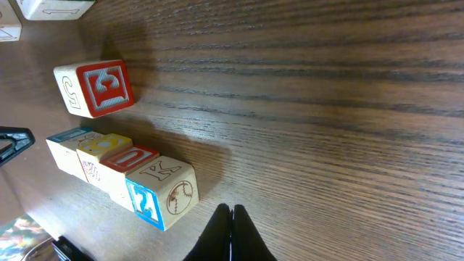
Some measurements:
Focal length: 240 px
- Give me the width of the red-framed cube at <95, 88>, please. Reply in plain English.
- A gripper closing on the red-framed cube at <95, 88> needs an opening of about 4.1 centimeters.
